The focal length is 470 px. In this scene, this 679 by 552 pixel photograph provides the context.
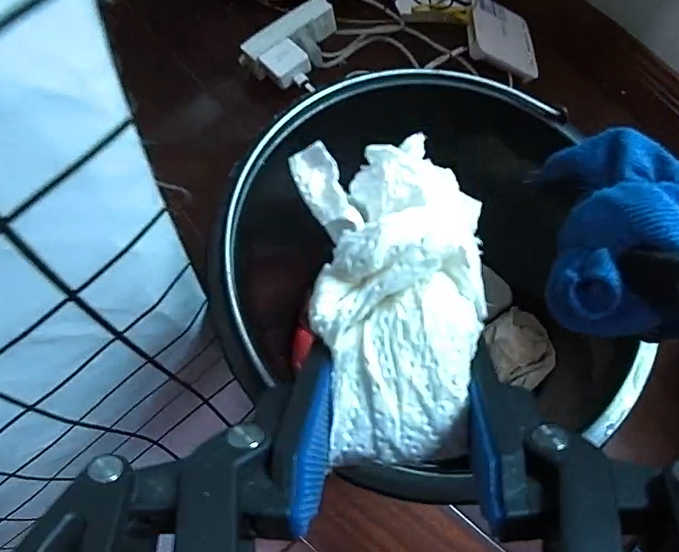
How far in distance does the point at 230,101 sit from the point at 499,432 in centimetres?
56.2

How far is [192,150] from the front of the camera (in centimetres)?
52.5

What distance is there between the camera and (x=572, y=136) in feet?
0.84

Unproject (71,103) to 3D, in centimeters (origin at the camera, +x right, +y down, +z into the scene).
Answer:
(-5.4, -3.2, 7.7)

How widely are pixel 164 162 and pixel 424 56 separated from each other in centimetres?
38.2

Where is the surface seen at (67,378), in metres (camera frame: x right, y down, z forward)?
(-0.100, 0.039, 0.148)

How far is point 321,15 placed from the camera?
21.46 inches

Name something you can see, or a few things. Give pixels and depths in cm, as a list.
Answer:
- white paper wad (402, 321): 10.3 cm

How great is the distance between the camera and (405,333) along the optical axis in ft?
0.34

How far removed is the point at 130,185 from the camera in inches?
4.32

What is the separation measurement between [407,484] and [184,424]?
0.582 feet

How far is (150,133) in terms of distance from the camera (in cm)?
53.0

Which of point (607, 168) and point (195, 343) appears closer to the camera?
point (607, 168)

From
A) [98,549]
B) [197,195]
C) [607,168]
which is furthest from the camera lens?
[197,195]

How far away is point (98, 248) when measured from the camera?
0.12m

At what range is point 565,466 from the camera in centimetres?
6.7

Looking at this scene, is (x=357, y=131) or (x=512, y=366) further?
(x=512, y=366)

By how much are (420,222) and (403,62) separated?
1.855ft
